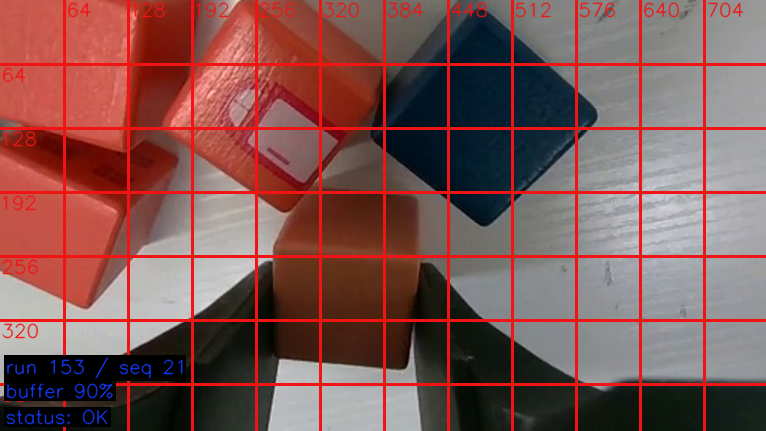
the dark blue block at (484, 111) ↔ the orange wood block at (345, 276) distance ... 43 mm
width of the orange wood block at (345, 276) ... 29 mm
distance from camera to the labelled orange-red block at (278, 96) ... 103 mm
